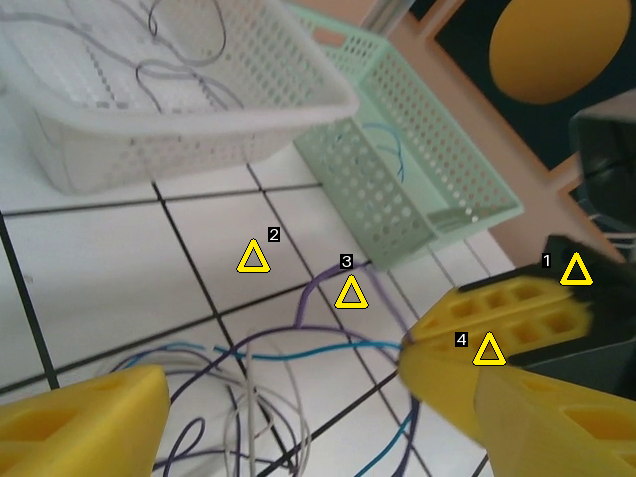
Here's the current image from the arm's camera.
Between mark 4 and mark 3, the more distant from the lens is mark 3.
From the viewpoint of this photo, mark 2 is 319 millimetres away.
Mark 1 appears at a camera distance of 160 millimetres.
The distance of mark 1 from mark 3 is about 216 millimetres.
